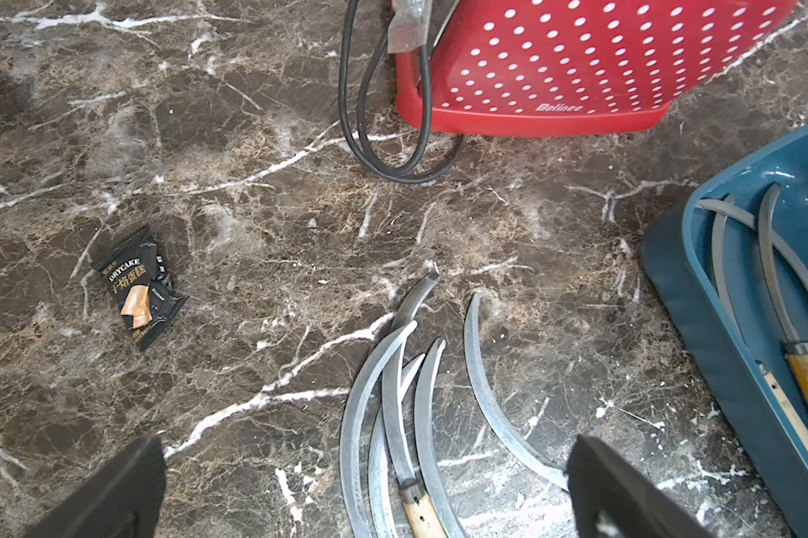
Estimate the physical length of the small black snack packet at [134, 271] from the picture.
7.6 cm.
